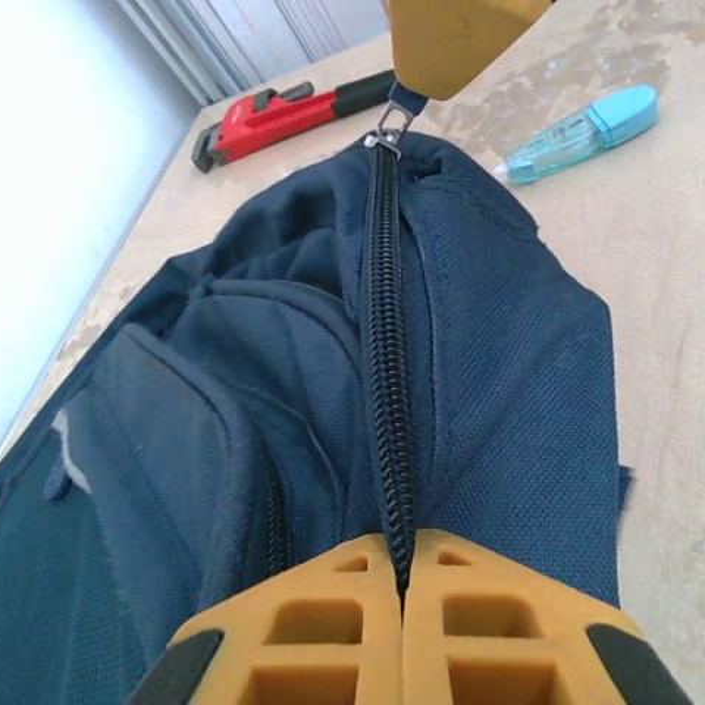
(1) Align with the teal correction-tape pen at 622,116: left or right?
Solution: right
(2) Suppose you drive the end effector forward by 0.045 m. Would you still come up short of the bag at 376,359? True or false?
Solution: false
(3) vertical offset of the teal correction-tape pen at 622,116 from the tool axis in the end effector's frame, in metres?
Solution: up 0.050
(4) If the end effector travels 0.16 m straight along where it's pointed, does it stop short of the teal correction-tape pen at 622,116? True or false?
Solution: true
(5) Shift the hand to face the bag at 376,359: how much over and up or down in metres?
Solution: left 0.004, up 0.026
